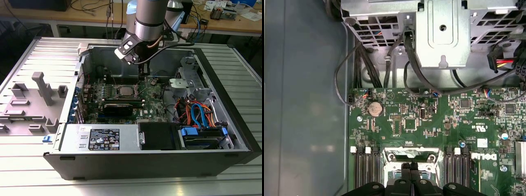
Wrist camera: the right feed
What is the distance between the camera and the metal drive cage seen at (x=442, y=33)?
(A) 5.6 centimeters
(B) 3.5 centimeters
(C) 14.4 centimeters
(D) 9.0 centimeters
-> (C) 14.4 centimeters
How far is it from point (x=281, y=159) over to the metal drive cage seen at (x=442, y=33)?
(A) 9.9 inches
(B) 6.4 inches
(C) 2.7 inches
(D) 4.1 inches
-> (B) 6.4 inches
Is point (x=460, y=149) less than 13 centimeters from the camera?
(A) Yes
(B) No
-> (B) No
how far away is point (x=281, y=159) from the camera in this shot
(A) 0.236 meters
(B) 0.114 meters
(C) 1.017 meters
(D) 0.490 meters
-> (B) 0.114 meters
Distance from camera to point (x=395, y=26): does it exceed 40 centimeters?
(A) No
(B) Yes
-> (A) No
